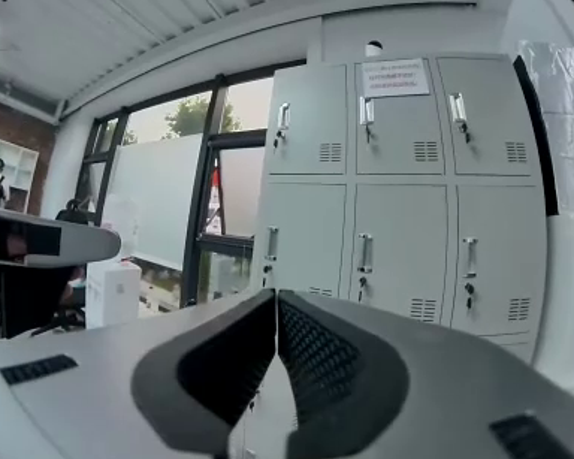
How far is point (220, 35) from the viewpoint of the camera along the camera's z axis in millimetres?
1396

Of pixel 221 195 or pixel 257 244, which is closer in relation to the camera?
pixel 257 244

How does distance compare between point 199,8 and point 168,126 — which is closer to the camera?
point 199,8

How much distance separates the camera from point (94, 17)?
112.8 cm

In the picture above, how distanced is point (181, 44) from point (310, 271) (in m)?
2.236

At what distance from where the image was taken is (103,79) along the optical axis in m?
2.059

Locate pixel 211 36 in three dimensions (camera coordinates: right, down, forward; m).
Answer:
(-0.640, -1.593, 1.411)

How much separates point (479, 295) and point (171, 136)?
2619 mm

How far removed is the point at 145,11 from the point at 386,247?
254.8cm

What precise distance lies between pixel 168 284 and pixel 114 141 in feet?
6.985

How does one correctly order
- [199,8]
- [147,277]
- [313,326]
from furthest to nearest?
[147,277], [199,8], [313,326]

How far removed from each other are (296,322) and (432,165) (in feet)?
2.240

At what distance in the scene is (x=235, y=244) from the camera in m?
1.621

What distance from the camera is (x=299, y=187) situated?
2.393 ft

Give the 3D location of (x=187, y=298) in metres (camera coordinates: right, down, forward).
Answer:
(-0.776, 0.566, 1.722)

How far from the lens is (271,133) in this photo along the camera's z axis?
30.44 inches

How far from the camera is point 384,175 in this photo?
2.087 feet

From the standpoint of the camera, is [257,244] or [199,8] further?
[199,8]

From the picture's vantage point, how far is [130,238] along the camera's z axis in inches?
54.60

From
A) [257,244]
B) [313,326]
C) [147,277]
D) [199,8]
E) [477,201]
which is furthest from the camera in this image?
[147,277]

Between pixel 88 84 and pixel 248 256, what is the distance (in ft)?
11.583

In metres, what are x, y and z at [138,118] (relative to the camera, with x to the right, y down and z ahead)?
(-1.960, -1.373, 2.379)

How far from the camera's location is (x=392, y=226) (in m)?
0.627
